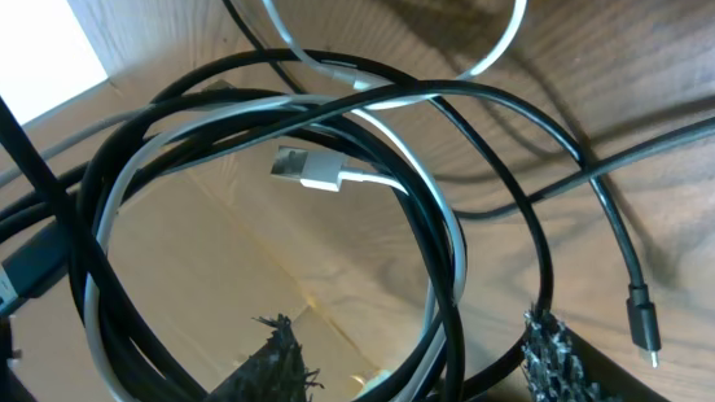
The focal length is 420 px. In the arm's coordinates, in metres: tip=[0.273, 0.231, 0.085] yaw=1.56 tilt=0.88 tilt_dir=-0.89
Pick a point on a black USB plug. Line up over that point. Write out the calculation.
Black USB plug: pixel (644, 330)
Going straight down, the gripper lands at: (607, 135)
Offset right in the image ≈ 0.050 m
Offset up in the image ≈ -0.071 m
Image right, in the arm's axes = (cos(yaw), sin(yaw)) = (cos(1.56), sin(1.56)) = (0.011, 1.000)
Image up, in the arm's axes = (-sin(yaw), cos(yaw)) = (-1.000, 0.011)
Move = offset right × image right + offset up × image up = 0.050 × (0.011, 1.000) + (-0.071) × (-1.000, 0.011) = (0.072, 0.049) m
Goal = tip + move = (0.273, 0.231) + (0.072, 0.049) = (0.345, 0.280) m
Length of the move = √(0.072² + 0.049²) = 0.087 m
Lined up to begin with (within 0.02 m)? 0.087 ≥ 0.02, so no
